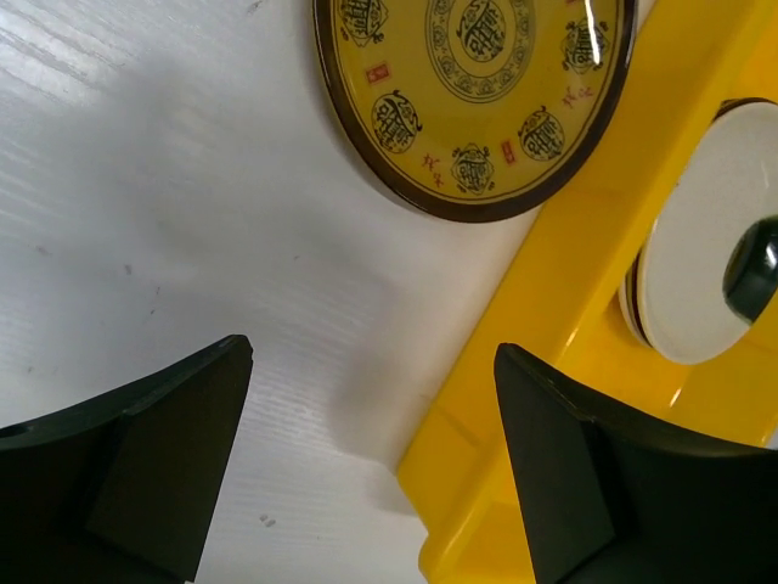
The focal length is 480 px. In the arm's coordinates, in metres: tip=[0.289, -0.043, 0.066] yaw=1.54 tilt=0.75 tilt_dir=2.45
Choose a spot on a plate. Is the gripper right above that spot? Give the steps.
Plate: pixel (474, 104)
Spot straight below the gripper: (308, 300)
Offset right in the picture ≈ 0.075 m
Offset up in the picture ≈ 0.077 m
Picture right, in the arm's axes = (cos(yaw), sin(yaw)) = (cos(1.54), sin(1.54)) = (0.031, 1.000)
Picture up, in the arm's axes = (-sin(yaw), cos(yaw)) = (-1.000, 0.031)
Move = offset right × picture right + offset up × picture up = 0.075 × (0.031, 1.000) + 0.077 × (-1.000, 0.031) = (-0.075, 0.077) m
Goal = tip + move = (0.289, -0.043) + (-0.075, 0.077) = (0.214, 0.034) m
Distance to move = √((-0.075)² + 0.077²) = 0.107 m
Lined up (within 0.02 m)? 0.107 ≥ 0.02, so no
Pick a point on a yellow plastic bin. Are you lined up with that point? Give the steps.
Yellow plastic bin: pixel (703, 51)
Spot straight below the gripper: (308, 300)
Offset right in the picture ≈ 0.152 m
Offset up in the picture ≈ 0.097 m
Picture right, in the arm's axes = (cos(yaw), sin(yaw)) = (cos(1.54), sin(1.54)) = (0.031, 1.000)
Picture up, in the arm's axes = (-sin(yaw), cos(yaw)) = (-1.000, 0.031)
Move = offset right × picture right + offset up × picture up = 0.152 × (0.031, 1.000) + 0.097 × (-1.000, 0.031) = (-0.092, 0.155) m
Goal = tip + move = (0.289, -0.043) + (-0.092, 0.155) = (0.197, 0.112) m
Distance to move = √((-0.092)² + 0.155²) = 0.180 m
Lined up (within 0.02 m)? 0.180 ≥ 0.02, so no
